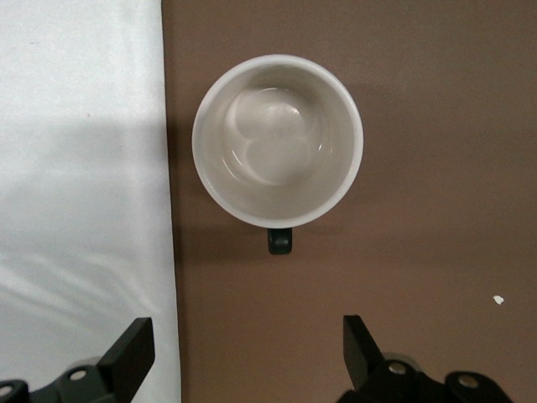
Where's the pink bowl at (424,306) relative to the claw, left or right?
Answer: pink bowl not visible
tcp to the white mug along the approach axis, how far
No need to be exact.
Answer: about 11 cm
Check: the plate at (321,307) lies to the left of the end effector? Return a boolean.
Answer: no plate visible
